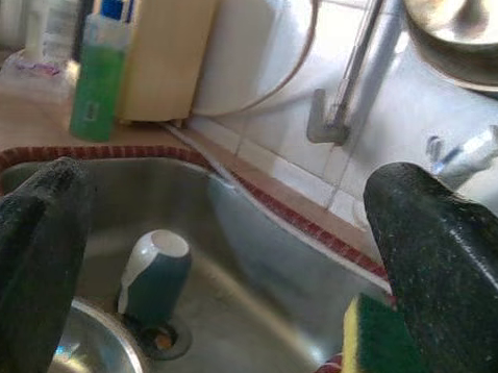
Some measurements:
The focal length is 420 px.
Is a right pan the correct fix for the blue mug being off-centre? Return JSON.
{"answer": "no"}
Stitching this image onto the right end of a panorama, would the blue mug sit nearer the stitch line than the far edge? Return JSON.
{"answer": "yes"}
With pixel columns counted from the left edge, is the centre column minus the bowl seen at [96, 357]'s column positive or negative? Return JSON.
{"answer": "positive"}
